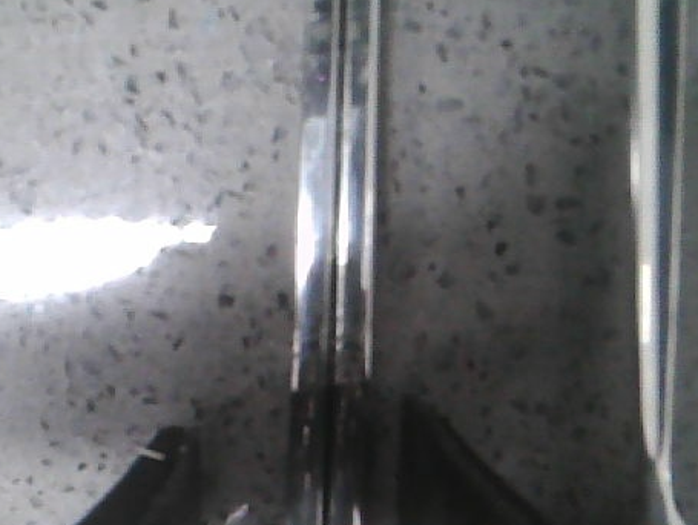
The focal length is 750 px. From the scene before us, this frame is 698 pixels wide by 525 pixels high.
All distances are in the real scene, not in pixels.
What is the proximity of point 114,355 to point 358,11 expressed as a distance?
65 mm

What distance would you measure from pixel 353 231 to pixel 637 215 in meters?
0.043

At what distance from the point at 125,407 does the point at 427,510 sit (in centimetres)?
5.2

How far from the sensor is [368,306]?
4.75 inches

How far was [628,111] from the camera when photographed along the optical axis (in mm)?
116

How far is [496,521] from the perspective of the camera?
8.4cm

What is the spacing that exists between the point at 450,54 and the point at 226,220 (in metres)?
0.041

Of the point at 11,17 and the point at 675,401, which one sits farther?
the point at 675,401

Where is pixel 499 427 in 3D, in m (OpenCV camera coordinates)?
(0.025, 0.027, 0.127)

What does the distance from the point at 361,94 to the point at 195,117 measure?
25 millimetres

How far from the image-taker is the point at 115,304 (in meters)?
0.118

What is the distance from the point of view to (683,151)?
11.9 cm

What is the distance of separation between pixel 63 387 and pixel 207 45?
0.059 metres

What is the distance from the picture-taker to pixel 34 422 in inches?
4.76

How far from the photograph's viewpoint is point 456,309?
122 millimetres

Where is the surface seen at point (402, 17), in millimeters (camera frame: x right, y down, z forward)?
(8, -35, 111)

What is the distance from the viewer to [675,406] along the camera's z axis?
128 millimetres

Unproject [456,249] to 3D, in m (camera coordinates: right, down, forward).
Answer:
(0.017, -0.002, 0.120)

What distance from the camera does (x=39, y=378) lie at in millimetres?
119
